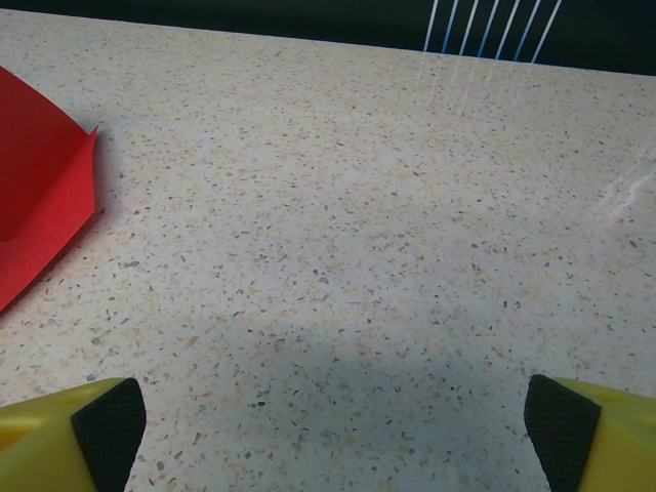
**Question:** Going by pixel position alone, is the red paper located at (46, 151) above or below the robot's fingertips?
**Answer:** The red paper located at (46, 151) appears above the robot's fingertips in the camera image.

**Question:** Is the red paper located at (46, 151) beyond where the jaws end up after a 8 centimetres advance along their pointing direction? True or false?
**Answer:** True.

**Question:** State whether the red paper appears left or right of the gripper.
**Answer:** The side of the gripper that the red paper is on is the left.

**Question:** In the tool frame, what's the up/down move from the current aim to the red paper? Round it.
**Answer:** Looking through the wrist camera, the vertical separation between the gripper's forward line and the red paper is 2 centimetres up.

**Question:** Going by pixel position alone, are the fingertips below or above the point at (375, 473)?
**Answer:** In the picture, the fingertips are above the point at (375, 473).

